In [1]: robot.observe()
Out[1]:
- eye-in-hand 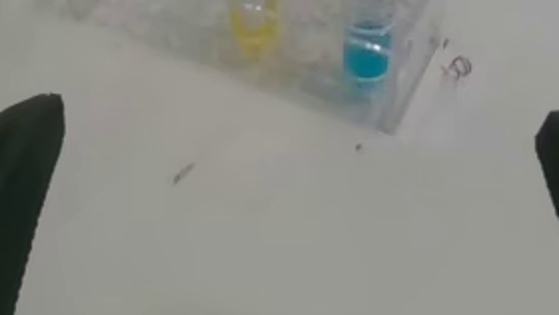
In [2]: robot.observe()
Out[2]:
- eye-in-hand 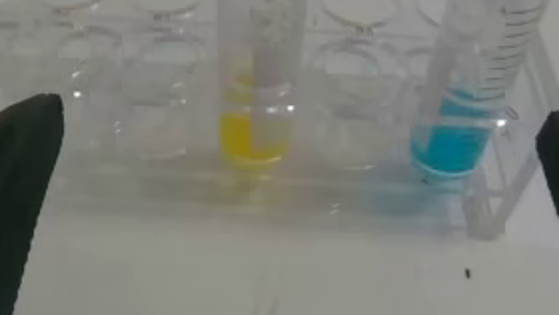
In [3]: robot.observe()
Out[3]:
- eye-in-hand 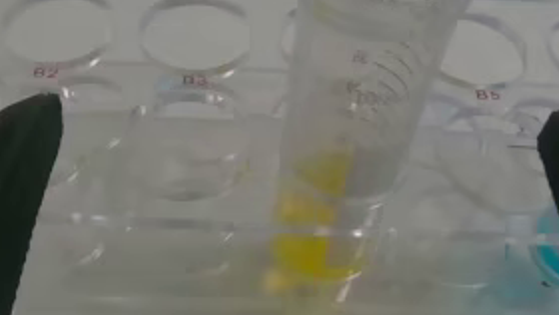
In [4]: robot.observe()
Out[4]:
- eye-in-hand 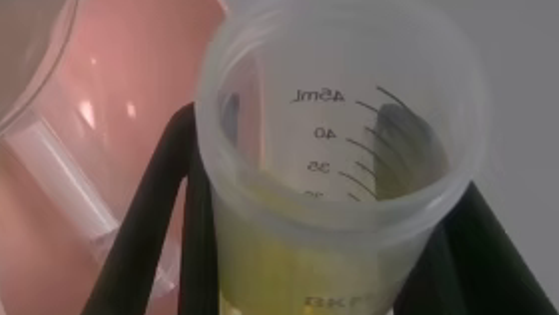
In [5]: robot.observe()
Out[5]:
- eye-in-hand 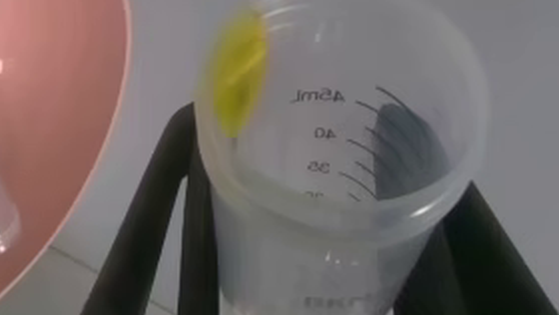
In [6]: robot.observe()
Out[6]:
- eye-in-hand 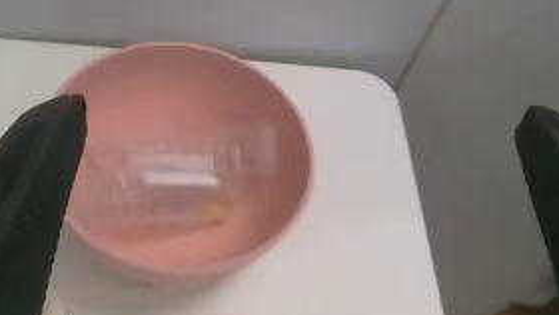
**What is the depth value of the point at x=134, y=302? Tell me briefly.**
Looks like 37.0 cm.

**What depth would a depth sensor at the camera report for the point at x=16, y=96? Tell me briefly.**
Its depth is about 42.7 cm.

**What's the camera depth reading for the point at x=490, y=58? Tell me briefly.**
That's 51.4 cm.

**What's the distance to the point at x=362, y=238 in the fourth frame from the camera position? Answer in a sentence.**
The point at x=362, y=238 in the fourth frame sits about 8.4 cm away.

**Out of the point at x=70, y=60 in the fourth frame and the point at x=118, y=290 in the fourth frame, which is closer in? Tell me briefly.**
Going with the point at x=118, y=290 in the fourth frame.

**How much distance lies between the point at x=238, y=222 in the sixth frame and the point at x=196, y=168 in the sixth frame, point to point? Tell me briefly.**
About 4.2 cm.

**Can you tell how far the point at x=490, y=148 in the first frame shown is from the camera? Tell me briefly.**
Maybe 38.2 cm.

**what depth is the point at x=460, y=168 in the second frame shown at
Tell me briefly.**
25.3 cm or so.

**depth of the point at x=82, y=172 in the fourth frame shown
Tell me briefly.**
Close to 26.2 cm.

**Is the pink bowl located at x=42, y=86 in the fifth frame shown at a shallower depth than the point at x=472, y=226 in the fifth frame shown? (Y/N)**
N.

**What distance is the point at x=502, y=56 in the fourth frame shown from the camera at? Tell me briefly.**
It's 29.0 cm away.

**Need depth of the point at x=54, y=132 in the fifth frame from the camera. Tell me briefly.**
About 28.1 cm from the camera.

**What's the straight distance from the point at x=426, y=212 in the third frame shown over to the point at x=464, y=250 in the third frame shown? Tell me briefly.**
Around 2.3 cm, point to point.

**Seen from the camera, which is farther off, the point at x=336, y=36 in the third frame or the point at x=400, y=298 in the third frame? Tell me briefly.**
The point at x=400, y=298 in the third frame is deeper.

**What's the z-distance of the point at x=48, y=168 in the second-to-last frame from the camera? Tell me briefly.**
Estimated at 28.0 cm.

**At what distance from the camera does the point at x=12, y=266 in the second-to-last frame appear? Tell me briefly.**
About 25.8 cm.

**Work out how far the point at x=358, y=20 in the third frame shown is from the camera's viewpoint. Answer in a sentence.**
The point at x=358, y=20 in the third frame shown sits about 11.2 cm away.

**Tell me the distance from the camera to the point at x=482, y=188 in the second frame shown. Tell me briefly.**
Close to 28.0 cm.

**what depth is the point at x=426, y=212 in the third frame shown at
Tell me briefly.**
Roughly 19.0 cm.

